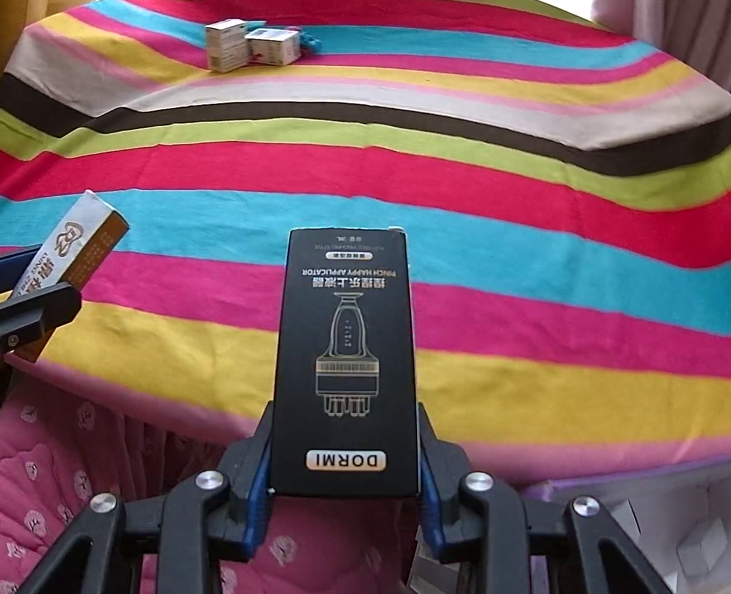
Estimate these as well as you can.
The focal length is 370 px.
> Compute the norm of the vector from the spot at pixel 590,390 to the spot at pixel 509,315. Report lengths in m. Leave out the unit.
0.068
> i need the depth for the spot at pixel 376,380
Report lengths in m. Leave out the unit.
0.101
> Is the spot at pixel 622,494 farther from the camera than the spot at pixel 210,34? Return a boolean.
false
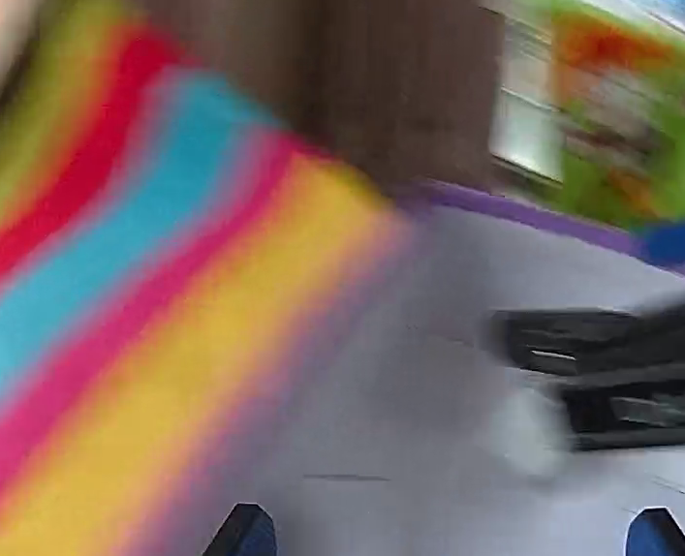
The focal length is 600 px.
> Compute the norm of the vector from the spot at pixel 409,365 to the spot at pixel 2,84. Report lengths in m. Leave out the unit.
0.344
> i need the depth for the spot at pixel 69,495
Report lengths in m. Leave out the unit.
0.190
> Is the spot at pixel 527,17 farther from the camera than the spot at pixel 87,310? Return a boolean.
true
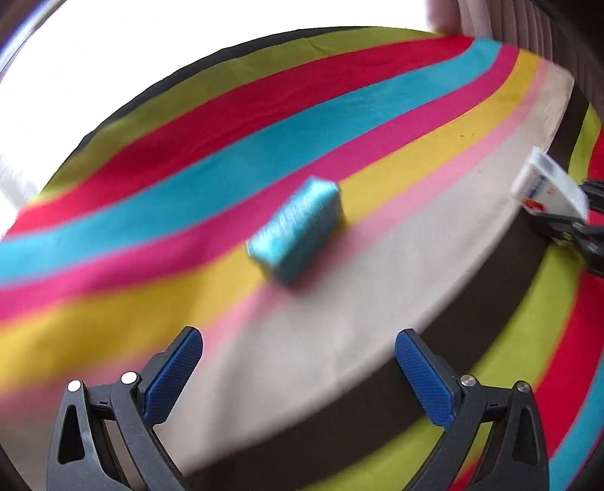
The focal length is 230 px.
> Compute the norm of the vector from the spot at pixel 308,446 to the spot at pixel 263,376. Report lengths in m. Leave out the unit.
0.047
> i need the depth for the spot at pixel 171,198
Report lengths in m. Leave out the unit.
0.185
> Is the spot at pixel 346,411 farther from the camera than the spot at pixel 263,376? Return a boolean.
false
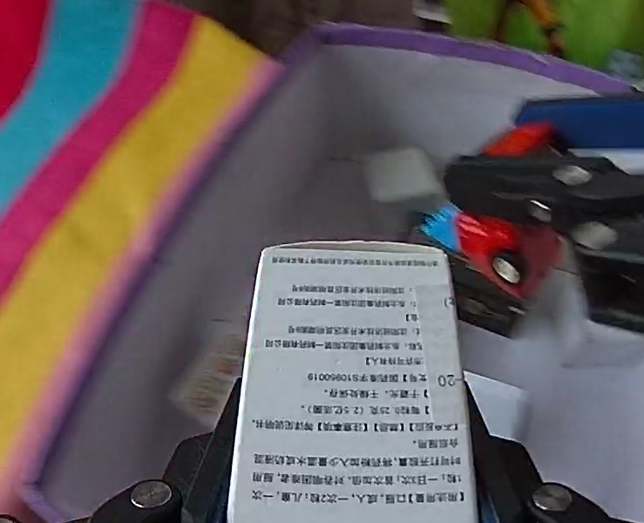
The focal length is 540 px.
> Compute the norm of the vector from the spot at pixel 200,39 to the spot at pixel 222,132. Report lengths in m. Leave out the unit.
0.075
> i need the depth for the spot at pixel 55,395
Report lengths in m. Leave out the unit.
0.187
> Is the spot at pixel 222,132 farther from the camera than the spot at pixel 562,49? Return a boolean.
false
